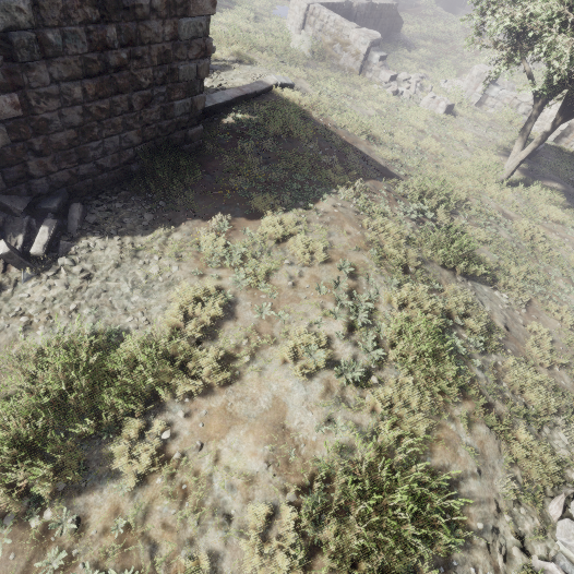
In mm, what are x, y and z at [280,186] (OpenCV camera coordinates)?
(-164, -2502, 8627)

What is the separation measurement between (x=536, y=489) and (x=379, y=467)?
96.1 inches

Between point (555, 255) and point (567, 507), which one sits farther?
point (555, 255)

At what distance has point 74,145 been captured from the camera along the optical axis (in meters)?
6.74

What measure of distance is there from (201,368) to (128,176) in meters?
5.65

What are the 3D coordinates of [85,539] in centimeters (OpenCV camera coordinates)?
(-230, 287, 391)

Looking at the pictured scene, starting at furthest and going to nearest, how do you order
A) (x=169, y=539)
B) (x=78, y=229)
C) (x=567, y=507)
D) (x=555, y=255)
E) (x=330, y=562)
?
(x=555, y=255) > (x=78, y=229) > (x=567, y=507) > (x=169, y=539) > (x=330, y=562)

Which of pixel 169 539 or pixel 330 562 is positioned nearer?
pixel 330 562

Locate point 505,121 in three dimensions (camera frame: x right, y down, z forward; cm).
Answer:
(1227, -931, 2008)

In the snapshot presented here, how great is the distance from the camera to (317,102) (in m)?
13.5

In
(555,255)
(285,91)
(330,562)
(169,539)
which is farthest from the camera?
(285,91)

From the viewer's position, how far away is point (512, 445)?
201 inches

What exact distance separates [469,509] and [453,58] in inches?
1301

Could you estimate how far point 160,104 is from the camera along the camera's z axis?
777cm

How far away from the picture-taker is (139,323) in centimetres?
590

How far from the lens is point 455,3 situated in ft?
157

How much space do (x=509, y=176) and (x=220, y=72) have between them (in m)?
11.7

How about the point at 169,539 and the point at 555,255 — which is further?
the point at 555,255

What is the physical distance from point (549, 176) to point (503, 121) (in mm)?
7243

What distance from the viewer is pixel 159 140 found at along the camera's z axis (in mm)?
8316

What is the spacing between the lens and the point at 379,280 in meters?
6.57

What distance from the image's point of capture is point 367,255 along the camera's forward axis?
22.8ft

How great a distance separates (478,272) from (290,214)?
180 inches
